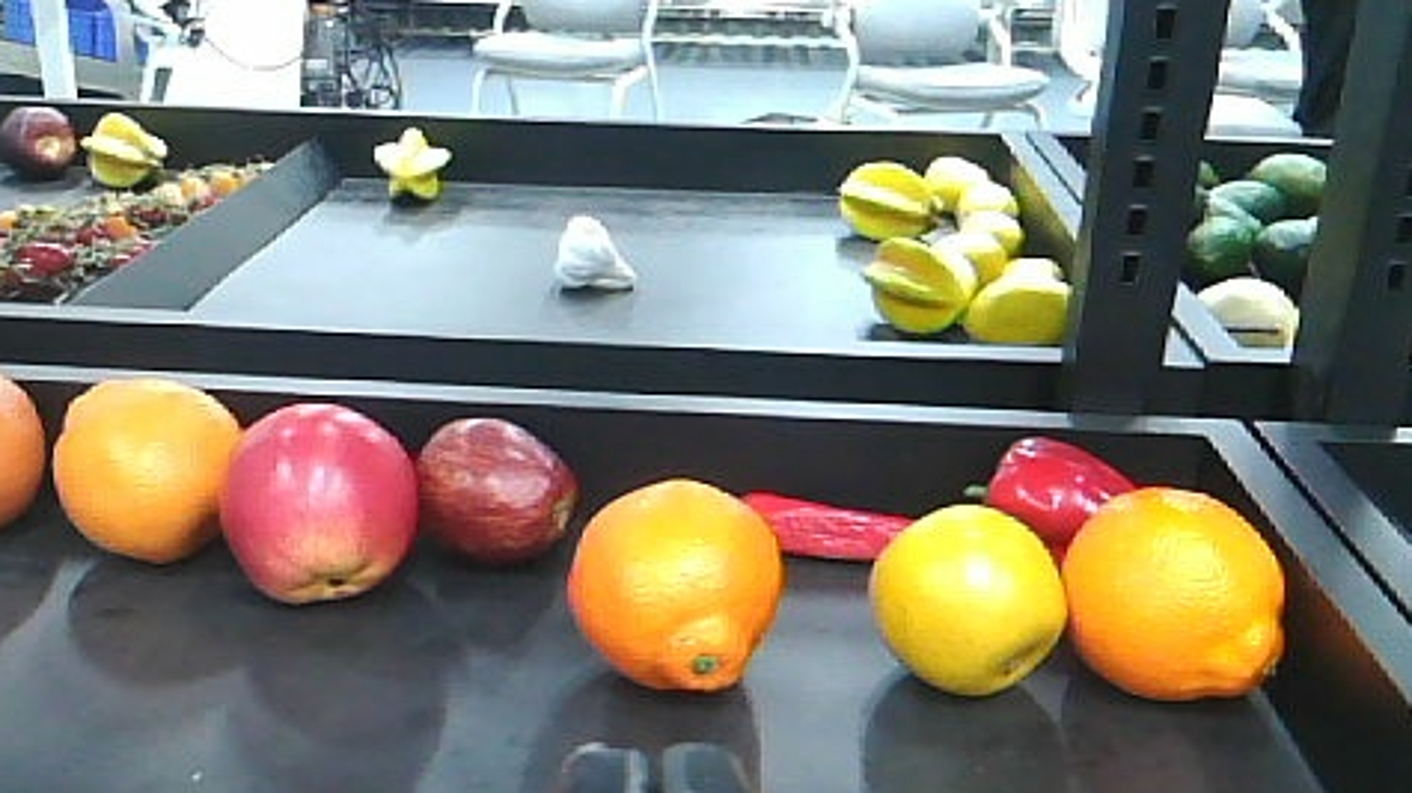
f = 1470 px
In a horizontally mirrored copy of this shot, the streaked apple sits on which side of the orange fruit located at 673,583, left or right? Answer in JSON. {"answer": "right"}
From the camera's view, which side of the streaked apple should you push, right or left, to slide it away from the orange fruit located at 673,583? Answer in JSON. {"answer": "right"}
